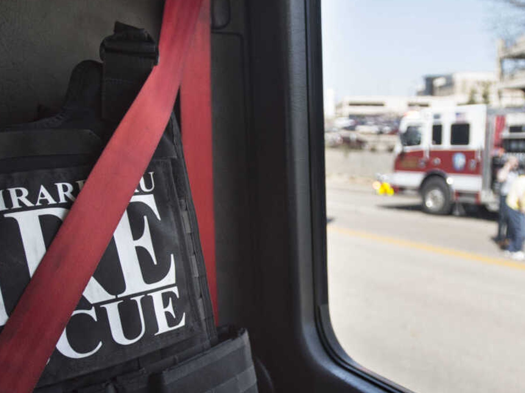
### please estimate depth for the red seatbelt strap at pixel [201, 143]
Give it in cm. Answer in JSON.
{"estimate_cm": 66.9}

